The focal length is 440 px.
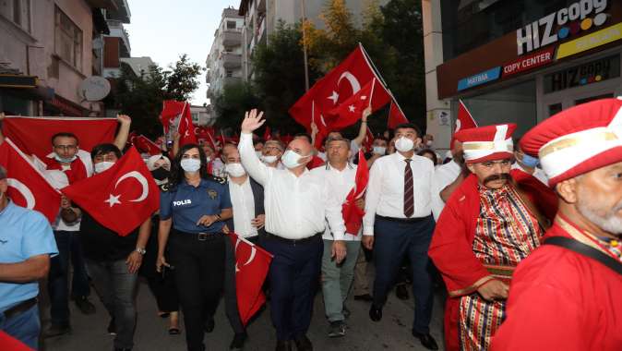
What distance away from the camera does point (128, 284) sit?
161 inches

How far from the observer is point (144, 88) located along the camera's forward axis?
73.6 ft

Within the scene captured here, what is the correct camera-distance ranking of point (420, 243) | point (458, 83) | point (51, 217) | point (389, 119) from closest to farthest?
point (51, 217)
point (420, 243)
point (389, 119)
point (458, 83)

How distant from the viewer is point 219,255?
4.25m

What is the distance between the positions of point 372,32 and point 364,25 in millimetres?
2784

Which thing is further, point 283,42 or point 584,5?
point 283,42

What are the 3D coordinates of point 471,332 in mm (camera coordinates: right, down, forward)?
(985, 968, 2713)

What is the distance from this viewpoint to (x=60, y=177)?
17.1ft

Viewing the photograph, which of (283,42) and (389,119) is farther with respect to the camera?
(283,42)

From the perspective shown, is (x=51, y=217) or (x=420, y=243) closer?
(x=51, y=217)

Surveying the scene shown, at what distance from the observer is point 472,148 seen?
2861 millimetres

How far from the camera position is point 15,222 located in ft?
8.70

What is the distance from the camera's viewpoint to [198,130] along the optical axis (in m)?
11.9

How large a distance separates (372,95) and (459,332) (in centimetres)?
484

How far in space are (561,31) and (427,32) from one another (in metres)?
5.80

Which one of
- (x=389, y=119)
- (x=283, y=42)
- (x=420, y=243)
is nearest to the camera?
(x=420, y=243)

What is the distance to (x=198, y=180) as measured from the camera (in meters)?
4.38

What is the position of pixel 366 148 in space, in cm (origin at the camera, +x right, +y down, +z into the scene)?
(119, -58, 943)

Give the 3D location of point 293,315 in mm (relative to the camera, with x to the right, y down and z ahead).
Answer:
(-168, 1374, 4332)

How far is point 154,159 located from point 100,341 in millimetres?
2873

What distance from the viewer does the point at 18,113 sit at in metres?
12.4

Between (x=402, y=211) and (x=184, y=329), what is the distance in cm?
281

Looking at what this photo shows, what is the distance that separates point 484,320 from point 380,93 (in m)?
5.01
